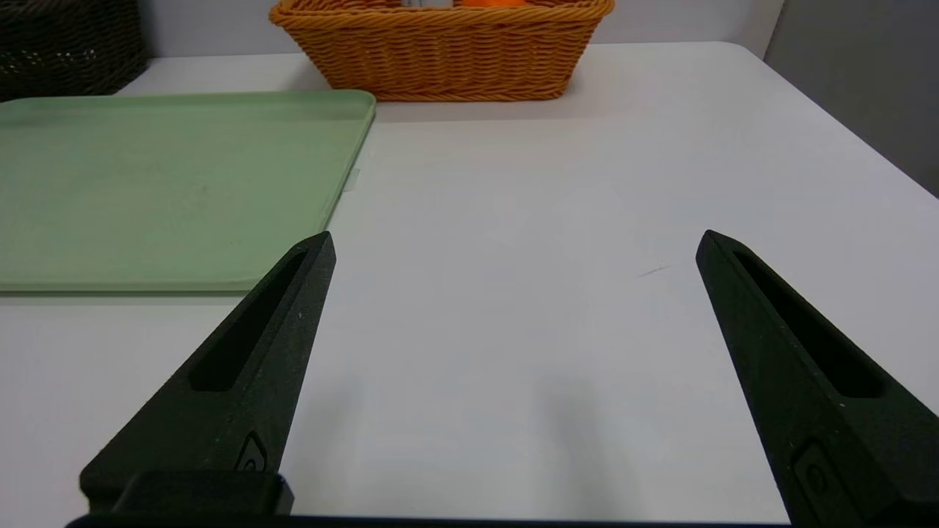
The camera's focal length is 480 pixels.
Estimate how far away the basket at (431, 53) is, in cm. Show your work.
Physical span ~ 24.5 cm
Opposite edges: (303, 50), (583, 50)
Apparent span = 583 - 303 = 280 px
Distance = focal length * physical span / apparent span = 480 * 24.5 / 280 = 42.0 cm
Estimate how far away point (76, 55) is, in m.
0.454
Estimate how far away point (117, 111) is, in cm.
45.7
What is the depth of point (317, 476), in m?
0.188
